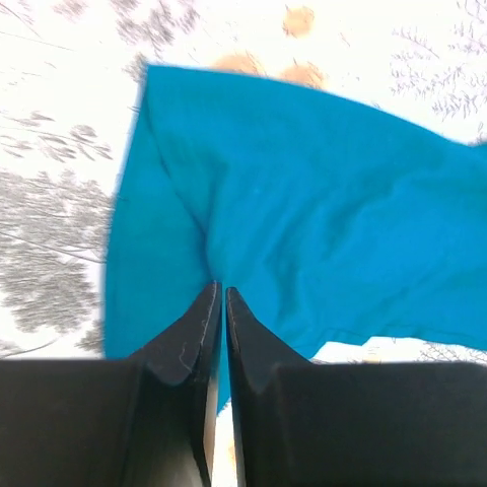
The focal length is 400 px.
Operator: Is the teal cloth near (357, 225) located on the left relative to the gripper in this image?
A) No
B) Yes
Robot: A)
Operator: gripper pushed 2 inches where it points... still short of the teal cloth near (357, 225)?
A) No
B) Yes
Robot: B)
